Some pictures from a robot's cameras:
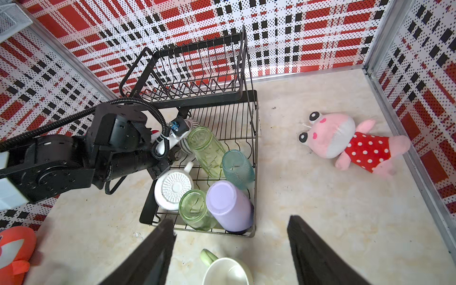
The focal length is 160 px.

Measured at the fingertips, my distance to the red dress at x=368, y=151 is 41 cm.
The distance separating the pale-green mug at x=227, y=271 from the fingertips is 31 cm.
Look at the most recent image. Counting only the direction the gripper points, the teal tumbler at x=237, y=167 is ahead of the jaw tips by 23 cm.
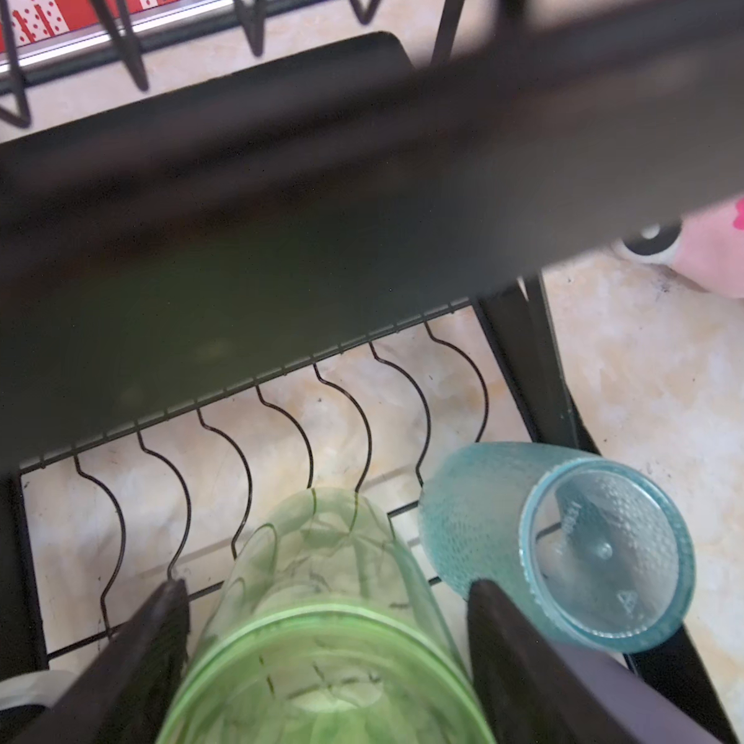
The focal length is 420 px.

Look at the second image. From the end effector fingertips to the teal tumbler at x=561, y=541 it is 9 cm.
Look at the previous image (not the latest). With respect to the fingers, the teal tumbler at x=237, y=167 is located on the right.
